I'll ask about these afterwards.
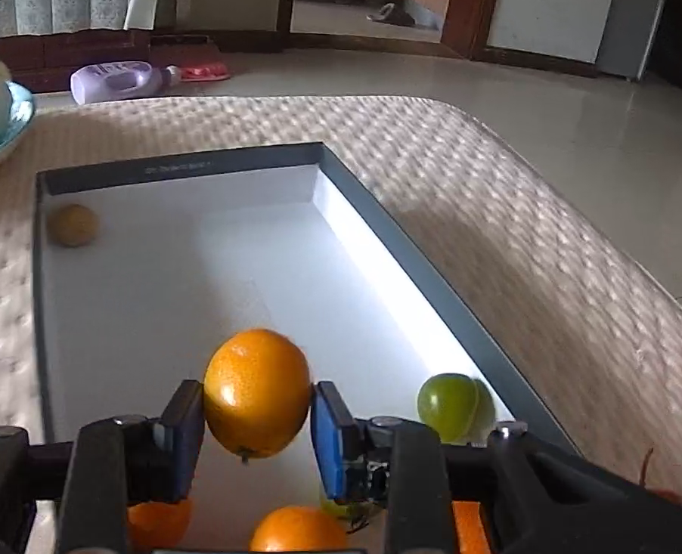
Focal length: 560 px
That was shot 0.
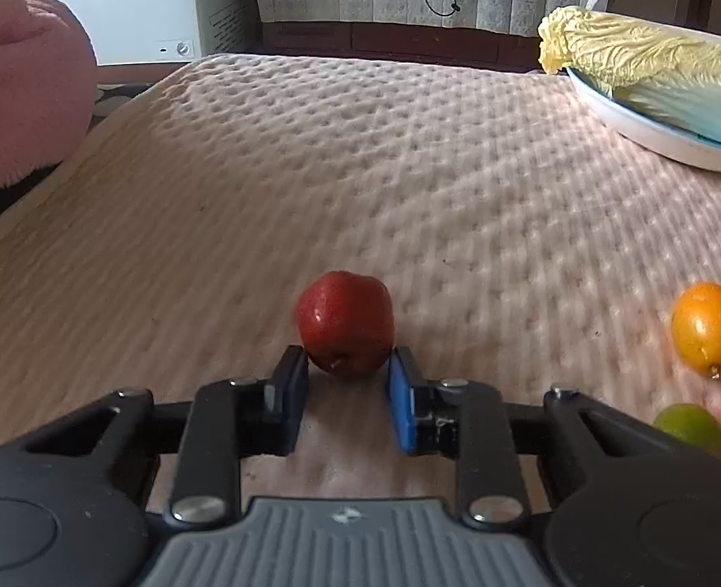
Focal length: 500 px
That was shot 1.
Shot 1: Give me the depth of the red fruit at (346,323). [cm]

15.1

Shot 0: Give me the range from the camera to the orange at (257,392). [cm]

13.5

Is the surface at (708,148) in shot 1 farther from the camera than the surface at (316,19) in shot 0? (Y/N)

N.

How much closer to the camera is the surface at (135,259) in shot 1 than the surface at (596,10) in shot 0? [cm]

230.9

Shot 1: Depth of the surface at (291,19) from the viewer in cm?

153.5

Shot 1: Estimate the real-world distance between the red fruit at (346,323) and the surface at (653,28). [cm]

33.3

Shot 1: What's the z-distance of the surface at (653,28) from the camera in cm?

29.1

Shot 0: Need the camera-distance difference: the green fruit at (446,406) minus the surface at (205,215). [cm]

-10.2

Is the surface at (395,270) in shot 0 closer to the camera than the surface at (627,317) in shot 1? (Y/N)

N.

